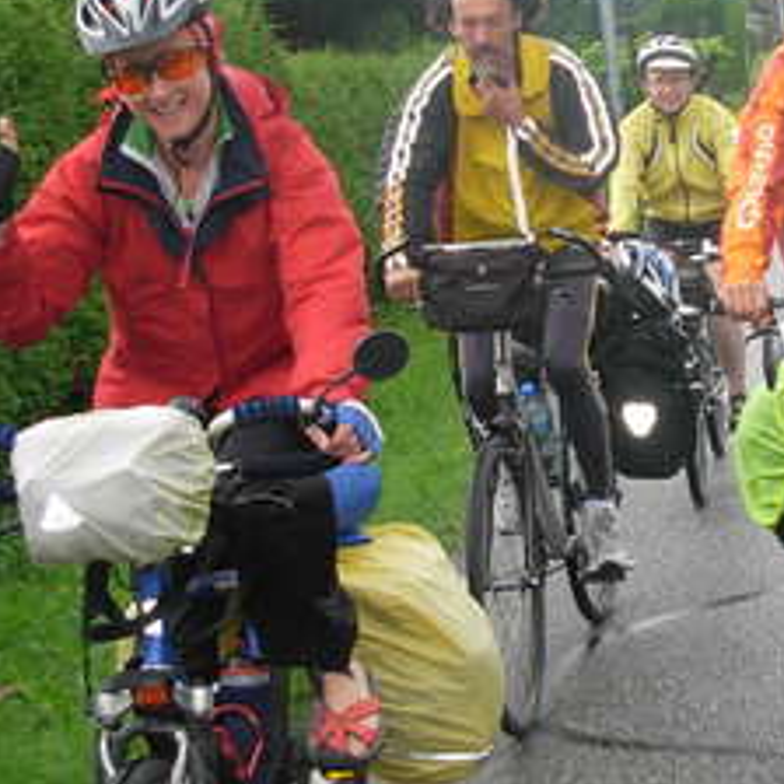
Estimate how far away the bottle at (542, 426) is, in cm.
566.0
